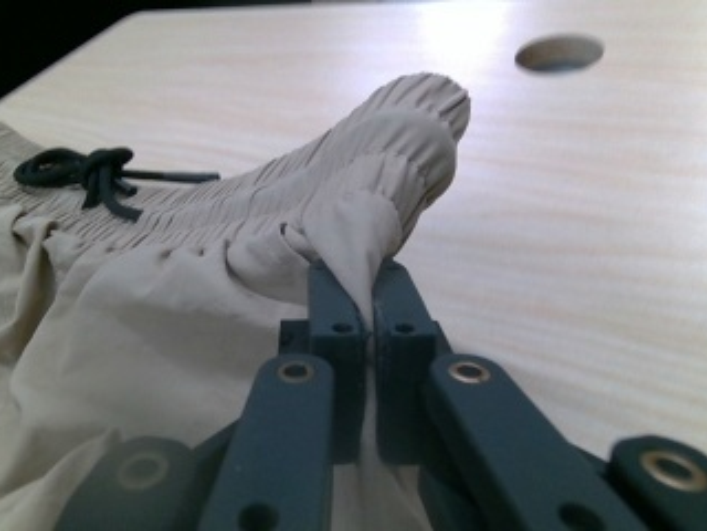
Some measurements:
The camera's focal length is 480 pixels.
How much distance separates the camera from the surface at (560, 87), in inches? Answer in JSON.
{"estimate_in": 11.4}

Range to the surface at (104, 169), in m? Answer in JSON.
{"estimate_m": 0.255}

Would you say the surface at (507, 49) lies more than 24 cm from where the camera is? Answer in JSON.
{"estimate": true}

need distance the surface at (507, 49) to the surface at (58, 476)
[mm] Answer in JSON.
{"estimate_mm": 347}

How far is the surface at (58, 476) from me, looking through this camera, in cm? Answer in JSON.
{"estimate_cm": 16.2}

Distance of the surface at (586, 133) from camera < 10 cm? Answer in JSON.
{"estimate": false}

